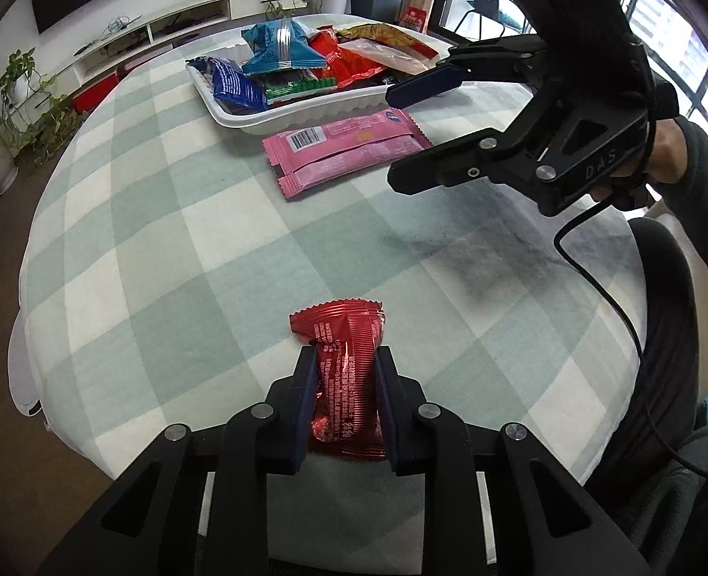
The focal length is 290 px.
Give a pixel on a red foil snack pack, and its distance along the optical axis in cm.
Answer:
[347, 357], 11.8 cm

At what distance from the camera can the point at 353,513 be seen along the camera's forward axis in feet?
0.344

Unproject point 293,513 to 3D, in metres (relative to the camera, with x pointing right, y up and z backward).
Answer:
(-0.027, -0.105, -0.102)

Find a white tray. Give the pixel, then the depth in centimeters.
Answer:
(306,110), 18.3 centimeters

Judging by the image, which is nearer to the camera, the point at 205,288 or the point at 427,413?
the point at 427,413

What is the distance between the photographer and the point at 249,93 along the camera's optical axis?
0.185 meters

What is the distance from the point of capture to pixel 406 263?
0.161m

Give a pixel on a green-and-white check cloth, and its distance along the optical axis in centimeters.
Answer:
(204, 244), 15.1 centimeters

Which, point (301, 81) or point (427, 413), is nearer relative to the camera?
point (427, 413)

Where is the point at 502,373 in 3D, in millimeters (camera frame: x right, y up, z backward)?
(82, -47, -140)

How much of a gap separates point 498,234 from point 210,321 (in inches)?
7.37

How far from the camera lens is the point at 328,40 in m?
0.204

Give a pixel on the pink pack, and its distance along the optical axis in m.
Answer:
(344, 146), 0.171 m

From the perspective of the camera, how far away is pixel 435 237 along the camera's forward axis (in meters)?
0.171

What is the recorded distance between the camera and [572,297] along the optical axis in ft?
0.547

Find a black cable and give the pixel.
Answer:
(601, 291)

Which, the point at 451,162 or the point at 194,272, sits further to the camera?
the point at 194,272

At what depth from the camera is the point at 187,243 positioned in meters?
0.150

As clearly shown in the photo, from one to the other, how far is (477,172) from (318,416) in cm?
11.9

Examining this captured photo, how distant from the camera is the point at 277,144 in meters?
0.167

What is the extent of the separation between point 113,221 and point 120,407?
130mm

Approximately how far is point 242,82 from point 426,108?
173 millimetres
